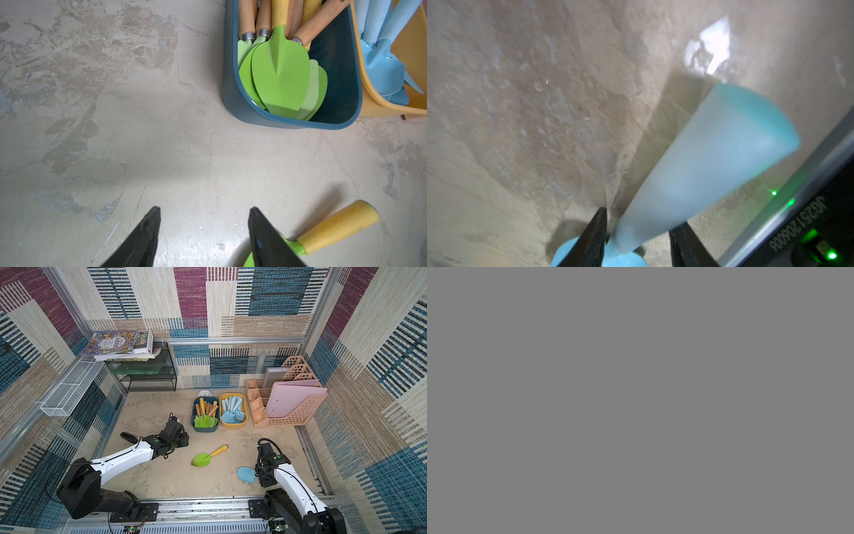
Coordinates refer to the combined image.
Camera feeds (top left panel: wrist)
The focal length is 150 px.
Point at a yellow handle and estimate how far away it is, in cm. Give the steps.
Location: (337, 226)
Edges: (302, 245), (373, 208)
Size in pixels = sqrt((373 - 302)^2 + (245 - 208)^2) = 80 px
Actual size ≈ 9.7 cm
Depth = focal length * actual size / size in pixels = 150 * 9.7 / 80 = 18.2 cm
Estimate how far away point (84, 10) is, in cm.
18.3
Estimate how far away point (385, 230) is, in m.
0.23
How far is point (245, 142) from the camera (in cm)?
20.0
